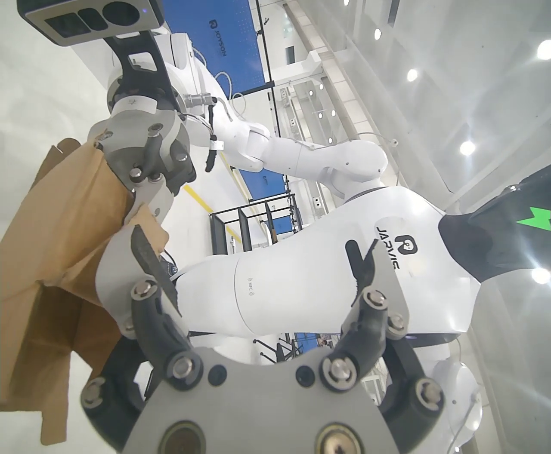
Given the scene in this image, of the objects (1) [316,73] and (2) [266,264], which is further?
(1) [316,73]

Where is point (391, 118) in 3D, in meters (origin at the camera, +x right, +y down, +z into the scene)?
(2.823, -2.469, 4.360)

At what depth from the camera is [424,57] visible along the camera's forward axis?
10.639ft

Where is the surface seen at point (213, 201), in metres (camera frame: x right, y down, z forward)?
(-0.692, -0.404, 2.864)

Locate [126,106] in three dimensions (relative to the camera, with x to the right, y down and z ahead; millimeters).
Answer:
(-112, -102, 162)

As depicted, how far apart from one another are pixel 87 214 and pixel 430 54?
16.818ft

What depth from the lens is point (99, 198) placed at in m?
0.104

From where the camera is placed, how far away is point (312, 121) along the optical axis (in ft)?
18.562

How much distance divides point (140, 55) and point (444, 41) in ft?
15.986

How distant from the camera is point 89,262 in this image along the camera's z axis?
0.086m

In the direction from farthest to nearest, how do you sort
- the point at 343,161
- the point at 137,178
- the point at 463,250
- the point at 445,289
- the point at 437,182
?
the point at 437,182, the point at 343,161, the point at 463,250, the point at 445,289, the point at 137,178

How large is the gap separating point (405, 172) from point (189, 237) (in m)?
4.859

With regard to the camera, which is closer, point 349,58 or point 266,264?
point 266,264

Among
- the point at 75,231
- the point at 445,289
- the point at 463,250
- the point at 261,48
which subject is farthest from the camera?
the point at 261,48

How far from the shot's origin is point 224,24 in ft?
7.017

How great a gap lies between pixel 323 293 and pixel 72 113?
0.578m

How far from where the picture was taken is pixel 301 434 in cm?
4.8

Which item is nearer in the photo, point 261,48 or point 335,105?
point 261,48

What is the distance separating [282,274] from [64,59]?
60.5 cm

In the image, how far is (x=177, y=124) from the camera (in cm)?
16.4

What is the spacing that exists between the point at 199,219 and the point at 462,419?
2.312m

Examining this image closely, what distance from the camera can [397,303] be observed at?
0.084 metres

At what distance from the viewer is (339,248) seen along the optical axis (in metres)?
0.375
